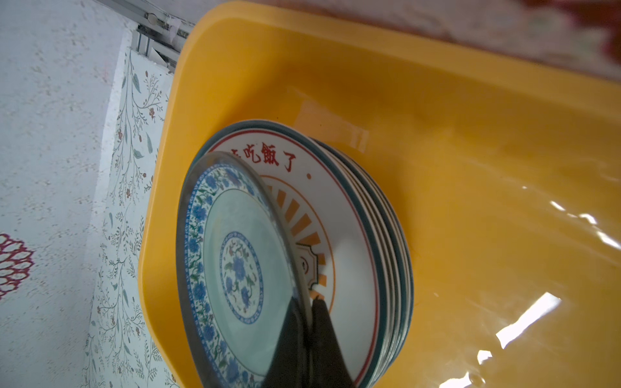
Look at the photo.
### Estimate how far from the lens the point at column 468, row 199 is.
12.3 centimetres

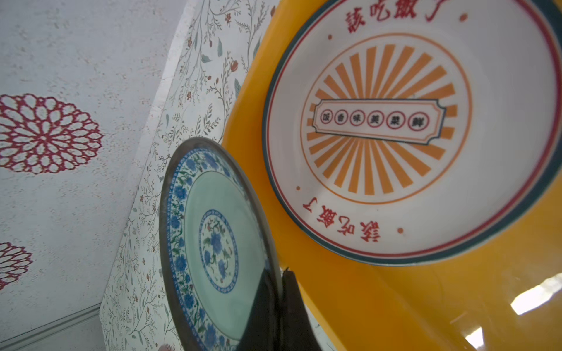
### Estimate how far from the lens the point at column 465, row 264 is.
14.1 centimetres

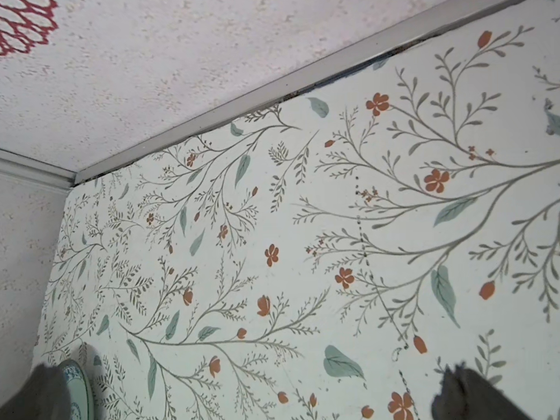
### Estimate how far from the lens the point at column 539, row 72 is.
23.1 centimetres

